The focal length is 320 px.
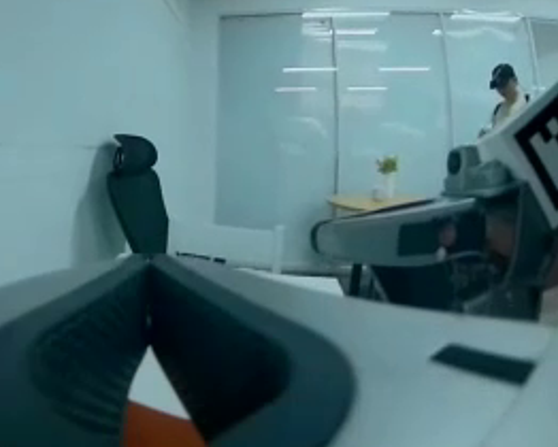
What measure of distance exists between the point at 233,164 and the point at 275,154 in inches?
16.02

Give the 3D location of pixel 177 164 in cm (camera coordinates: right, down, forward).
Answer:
(-79.5, -44.7, 251.2)

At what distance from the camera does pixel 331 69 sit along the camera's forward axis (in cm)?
292.2

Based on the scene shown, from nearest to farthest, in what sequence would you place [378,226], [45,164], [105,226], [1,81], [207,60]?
[378,226], [1,81], [45,164], [105,226], [207,60]

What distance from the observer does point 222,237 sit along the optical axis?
1.047 m

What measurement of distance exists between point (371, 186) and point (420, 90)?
102.7 centimetres

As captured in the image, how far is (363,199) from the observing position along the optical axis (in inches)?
105.14

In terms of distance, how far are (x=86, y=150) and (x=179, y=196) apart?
161.7cm

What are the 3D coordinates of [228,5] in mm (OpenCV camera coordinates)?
(-353, -2073, 2640)

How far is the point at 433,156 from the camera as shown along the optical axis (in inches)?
125.85

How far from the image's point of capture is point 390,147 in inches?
123.58

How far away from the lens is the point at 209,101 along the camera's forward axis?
9.229 ft

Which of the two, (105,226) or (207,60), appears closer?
(105,226)

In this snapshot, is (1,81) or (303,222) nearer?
(1,81)

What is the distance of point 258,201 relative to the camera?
310.8cm

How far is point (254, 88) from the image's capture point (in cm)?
287.4

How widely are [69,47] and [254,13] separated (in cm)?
242.8

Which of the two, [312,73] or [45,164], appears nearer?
[45,164]

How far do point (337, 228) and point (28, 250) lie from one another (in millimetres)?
941

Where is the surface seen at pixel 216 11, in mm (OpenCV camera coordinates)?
(-487, -2014, 2637)

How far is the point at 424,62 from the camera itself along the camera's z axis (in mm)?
3011

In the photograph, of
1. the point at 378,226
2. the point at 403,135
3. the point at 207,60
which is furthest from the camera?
the point at 403,135

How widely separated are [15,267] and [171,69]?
188.6cm
